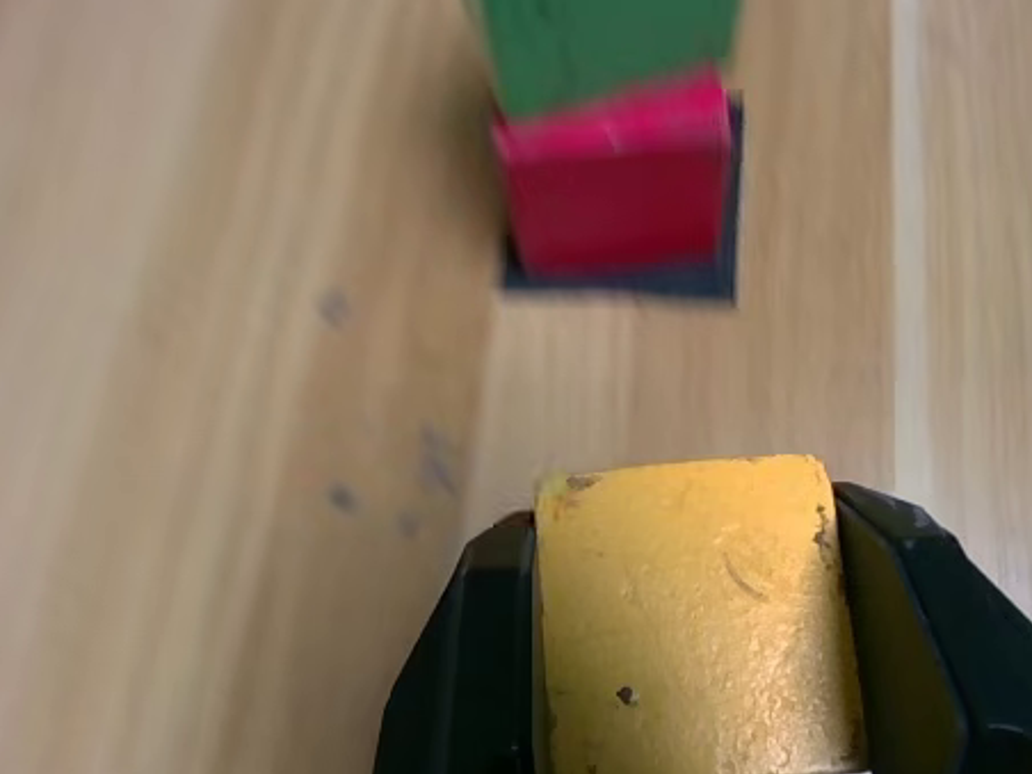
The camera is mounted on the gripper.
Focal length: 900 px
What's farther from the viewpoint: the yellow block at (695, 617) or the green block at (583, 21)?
Of the yellow block at (695, 617) and the green block at (583, 21), the one farther from the camera is the green block.
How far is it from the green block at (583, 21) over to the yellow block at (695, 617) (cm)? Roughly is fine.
The estimated distance from the yellow block at (695, 617) to the green block at (583, 21) is 10 cm.
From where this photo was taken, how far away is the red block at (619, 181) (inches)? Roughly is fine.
From the viewpoint of this photo, the red block at (619, 181) is 7 in away.
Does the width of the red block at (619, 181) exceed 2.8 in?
no
